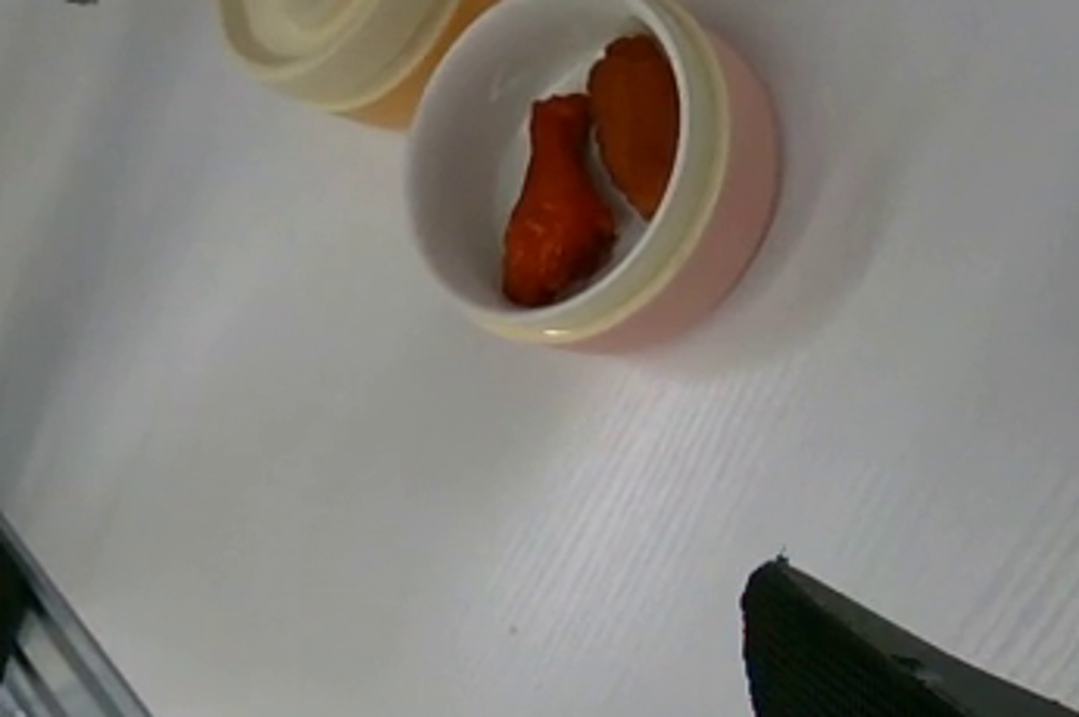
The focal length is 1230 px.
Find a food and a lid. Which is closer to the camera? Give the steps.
Food: pixel (562, 226), depth: about 38.7 cm
Lid: pixel (325, 14), depth: about 43.6 cm
Comparison: 38.7 < 43.6
Closer: food
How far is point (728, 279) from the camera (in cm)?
37.4
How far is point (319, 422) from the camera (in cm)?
51.0
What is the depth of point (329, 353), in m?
0.511
